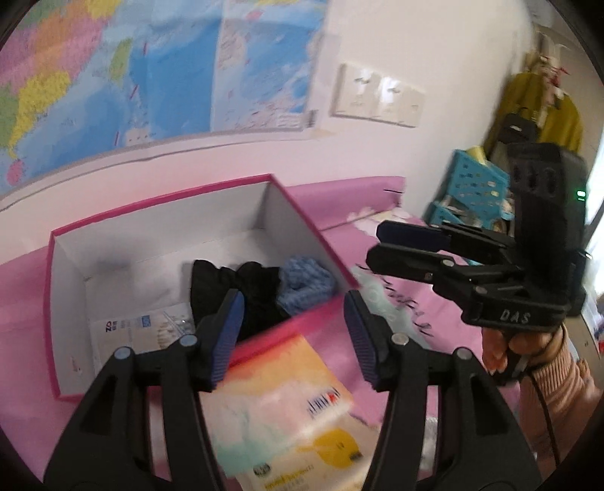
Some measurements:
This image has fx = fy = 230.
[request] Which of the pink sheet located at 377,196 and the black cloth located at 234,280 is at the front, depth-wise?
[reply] The black cloth
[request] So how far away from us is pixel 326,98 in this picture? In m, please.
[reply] About 0.29m
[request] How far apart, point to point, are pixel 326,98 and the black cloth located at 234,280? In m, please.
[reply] About 0.27m
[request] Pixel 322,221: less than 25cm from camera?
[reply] No
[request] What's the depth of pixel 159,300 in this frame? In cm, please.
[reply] About 23cm
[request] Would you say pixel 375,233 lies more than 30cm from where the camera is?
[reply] Yes
